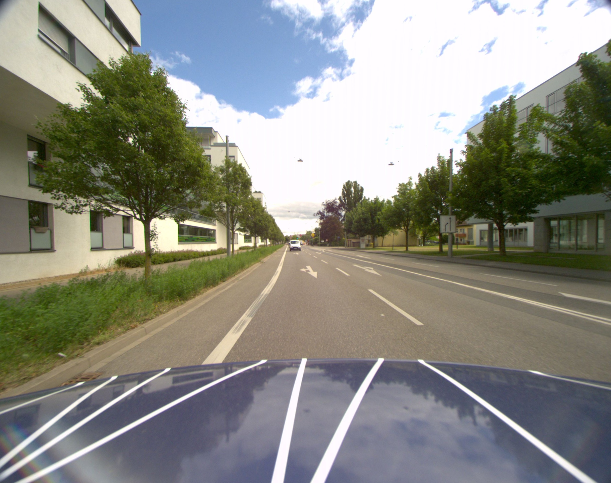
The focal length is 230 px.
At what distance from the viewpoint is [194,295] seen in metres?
6.32

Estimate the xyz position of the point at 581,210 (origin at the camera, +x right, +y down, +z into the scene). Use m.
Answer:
(21.96, -2.44, 18.19)

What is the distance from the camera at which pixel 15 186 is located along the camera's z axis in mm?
9328

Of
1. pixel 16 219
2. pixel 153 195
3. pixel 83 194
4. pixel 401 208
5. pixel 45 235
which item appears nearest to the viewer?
pixel 83 194

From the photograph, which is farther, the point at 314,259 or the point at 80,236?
the point at 314,259

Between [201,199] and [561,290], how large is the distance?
12612 millimetres

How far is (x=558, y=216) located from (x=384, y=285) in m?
22.4

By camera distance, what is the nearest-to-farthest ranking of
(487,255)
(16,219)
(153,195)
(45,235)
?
1. (153,195)
2. (16,219)
3. (45,235)
4. (487,255)

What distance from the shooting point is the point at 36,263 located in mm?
10049

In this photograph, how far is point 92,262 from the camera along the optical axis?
12895mm

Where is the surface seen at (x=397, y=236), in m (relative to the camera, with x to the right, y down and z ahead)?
(24.30, -1.24, 60.04)

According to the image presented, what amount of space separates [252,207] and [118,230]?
8893 millimetres

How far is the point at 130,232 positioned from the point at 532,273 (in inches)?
975

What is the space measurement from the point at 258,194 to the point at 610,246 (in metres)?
65.5

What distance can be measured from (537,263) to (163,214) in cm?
2109

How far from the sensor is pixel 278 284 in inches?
354

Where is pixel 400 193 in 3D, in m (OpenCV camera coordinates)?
(14.28, -7.22, 34.47)

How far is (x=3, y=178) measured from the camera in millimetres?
8946

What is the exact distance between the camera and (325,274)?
38.0ft

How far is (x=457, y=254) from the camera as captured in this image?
23523mm

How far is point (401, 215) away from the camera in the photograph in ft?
103

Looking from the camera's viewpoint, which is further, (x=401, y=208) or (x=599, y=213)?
(x=401, y=208)

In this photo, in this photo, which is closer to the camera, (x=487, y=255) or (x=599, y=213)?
(x=599, y=213)
